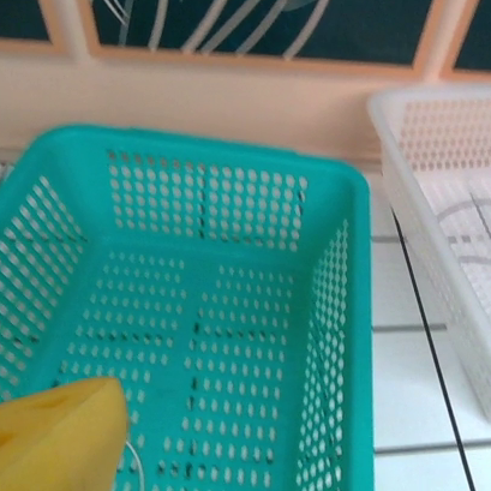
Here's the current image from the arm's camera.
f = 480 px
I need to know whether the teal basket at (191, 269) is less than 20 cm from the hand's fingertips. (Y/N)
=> N.
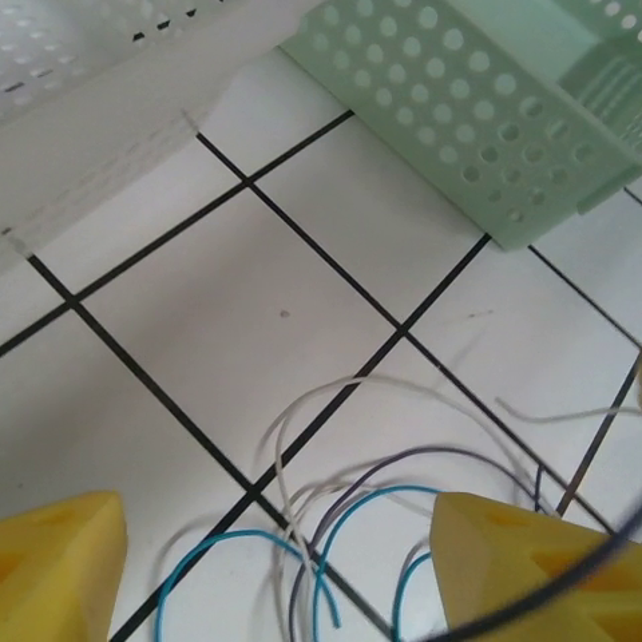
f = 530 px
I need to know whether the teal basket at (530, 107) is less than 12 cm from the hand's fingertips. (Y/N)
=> N.
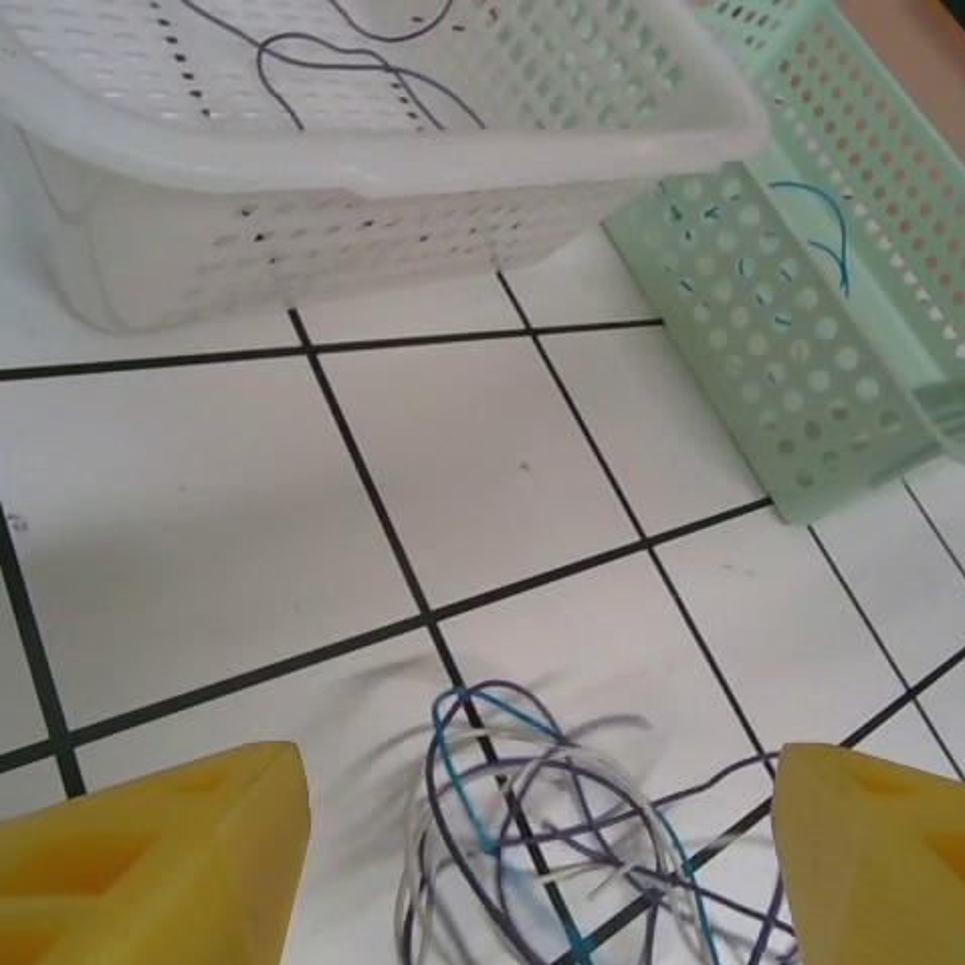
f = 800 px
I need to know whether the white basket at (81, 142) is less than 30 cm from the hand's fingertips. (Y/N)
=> Y.
